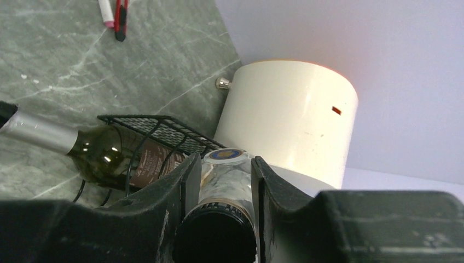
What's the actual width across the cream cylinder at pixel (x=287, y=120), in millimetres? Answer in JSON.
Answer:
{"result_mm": 219}
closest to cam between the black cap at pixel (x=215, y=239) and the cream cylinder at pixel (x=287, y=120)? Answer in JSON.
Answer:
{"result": "black cap"}
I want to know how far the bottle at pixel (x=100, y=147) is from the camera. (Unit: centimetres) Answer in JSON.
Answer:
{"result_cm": 25.1}
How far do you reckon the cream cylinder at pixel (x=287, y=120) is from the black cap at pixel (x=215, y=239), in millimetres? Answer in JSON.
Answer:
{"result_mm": 275}
